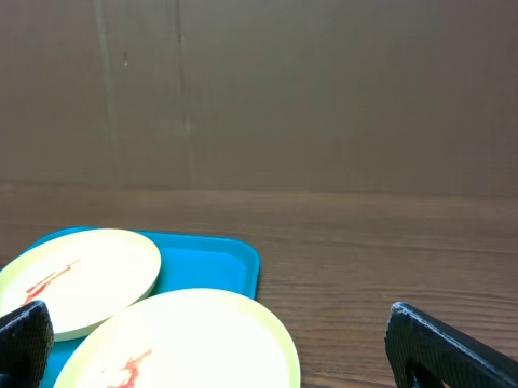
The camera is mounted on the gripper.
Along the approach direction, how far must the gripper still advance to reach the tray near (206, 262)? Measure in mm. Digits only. 281
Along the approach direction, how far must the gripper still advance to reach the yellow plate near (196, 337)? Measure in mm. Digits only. 157
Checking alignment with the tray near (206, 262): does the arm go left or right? left
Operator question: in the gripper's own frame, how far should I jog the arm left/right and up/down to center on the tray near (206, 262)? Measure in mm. 15 left and 183 down
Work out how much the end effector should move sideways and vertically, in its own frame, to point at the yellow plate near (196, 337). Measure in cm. 1.9 left and 17.6 down
